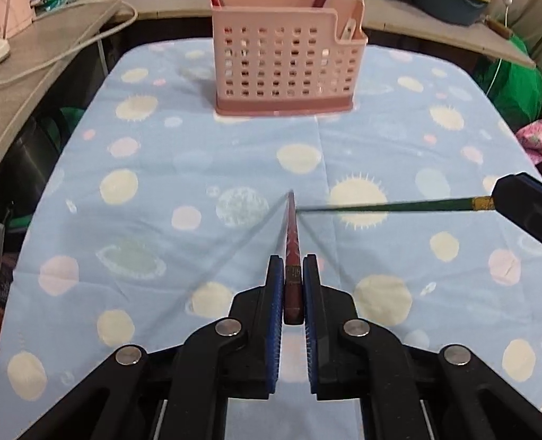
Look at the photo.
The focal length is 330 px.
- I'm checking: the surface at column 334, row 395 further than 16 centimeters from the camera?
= No
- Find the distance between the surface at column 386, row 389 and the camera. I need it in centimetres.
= 5.9
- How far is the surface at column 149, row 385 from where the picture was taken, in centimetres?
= 6.9
